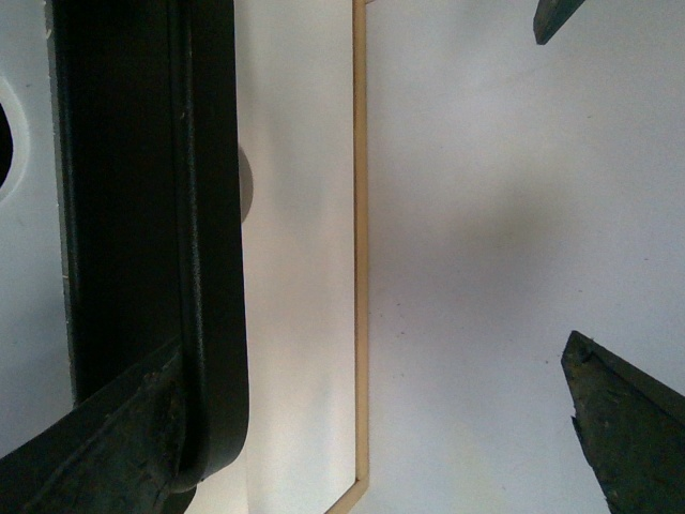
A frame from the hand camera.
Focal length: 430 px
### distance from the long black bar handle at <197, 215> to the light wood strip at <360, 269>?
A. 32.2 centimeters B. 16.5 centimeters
B

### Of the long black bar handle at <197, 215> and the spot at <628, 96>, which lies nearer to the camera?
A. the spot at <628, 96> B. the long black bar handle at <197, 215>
B

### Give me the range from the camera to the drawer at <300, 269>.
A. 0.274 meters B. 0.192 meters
B

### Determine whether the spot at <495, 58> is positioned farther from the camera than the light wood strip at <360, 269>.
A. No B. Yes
A

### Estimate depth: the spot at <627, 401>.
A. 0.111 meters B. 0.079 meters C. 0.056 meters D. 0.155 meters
B

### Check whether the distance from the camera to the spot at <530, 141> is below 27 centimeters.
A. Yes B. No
A

